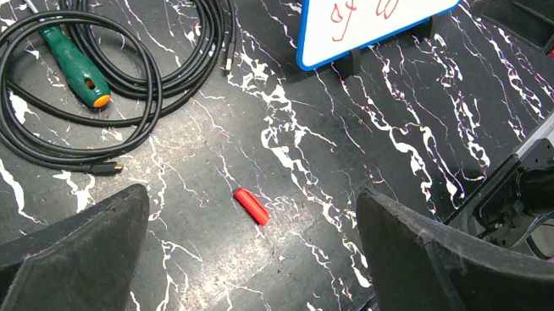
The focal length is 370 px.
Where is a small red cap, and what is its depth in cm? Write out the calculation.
Pixel: (252, 206)
Edges: (237, 188), (268, 223)
Span in the image = √((268 - 237)² + (223 - 188)²) = 47 px
Physical span ≈ 4.6 cm
Distance = focal length × physical span / span in the image = 370 × 4.6 / 47 = 36.2 cm
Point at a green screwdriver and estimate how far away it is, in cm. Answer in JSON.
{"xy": [77, 68], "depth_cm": 31.5}
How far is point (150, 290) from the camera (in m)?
0.320
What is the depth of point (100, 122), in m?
0.331
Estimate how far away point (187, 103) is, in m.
0.368
